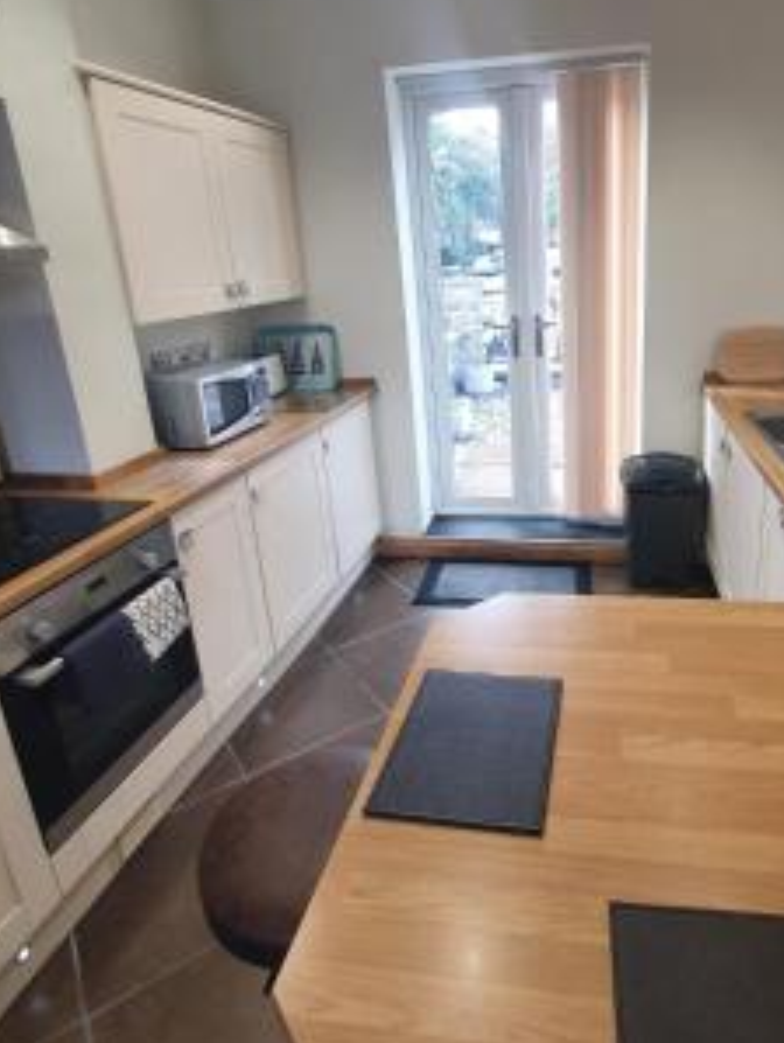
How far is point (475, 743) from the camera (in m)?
0.969
